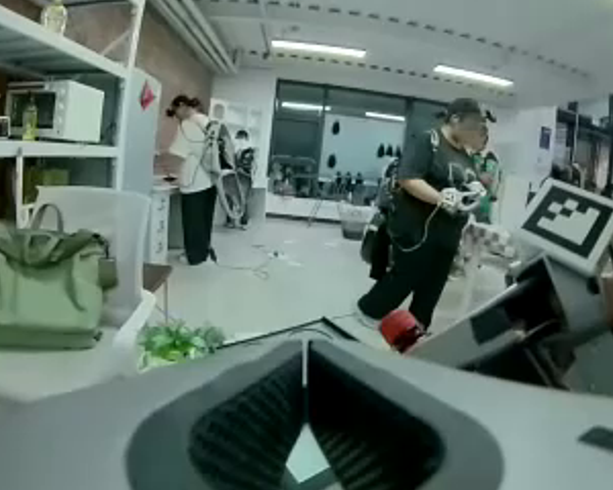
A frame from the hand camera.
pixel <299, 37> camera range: 3.57m
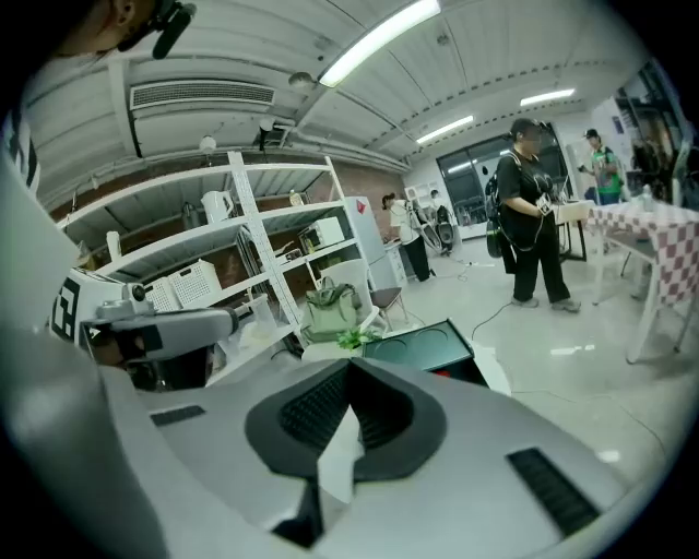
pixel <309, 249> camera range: 1.47m
